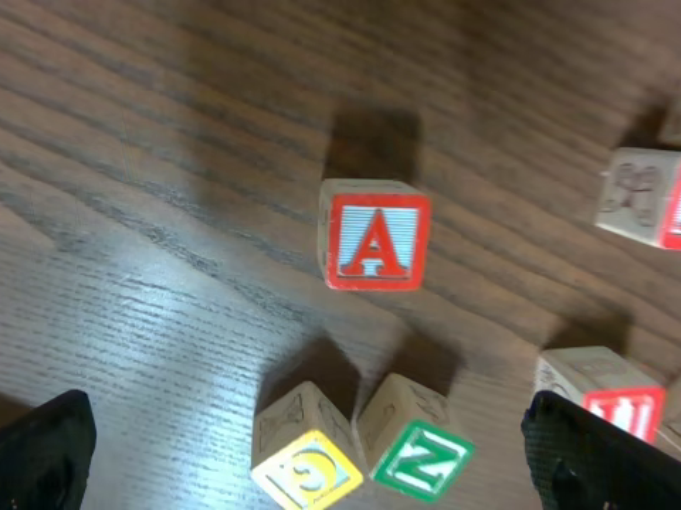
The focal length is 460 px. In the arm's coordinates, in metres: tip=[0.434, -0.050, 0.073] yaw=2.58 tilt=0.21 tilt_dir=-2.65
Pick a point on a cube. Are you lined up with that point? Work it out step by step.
Cube: at (417, 446)
Spot straight below the gripper: (281, 288)
Gap right in the image ≈ 0.045 m
Gap up in the image ≈ -0.049 m
Image right, in the arm's axes = (cos(yaw), sin(yaw)) = (cos(2.58), sin(2.58)) = (-0.846, 0.533)
Image up, in the arm's axes = (-sin(yaw), cos(yaw)) = (-0.533, -0.846)
Move = gap right · image right + gap up · image up = 0.045 · (-0.846, 0.533) + (-0.049) · (-0.533, -0.846) = (-0.012, 0.065) m
New position = tip + move = (0.434, -0.050) + (-0.012, 0.065) = (0.422, 0.015) m
Length of the move = √((-0.012)² + 0.065²) = 0.066 m
Lined up (within 0.02 m)? 0.066 ≥ 0.02, so no
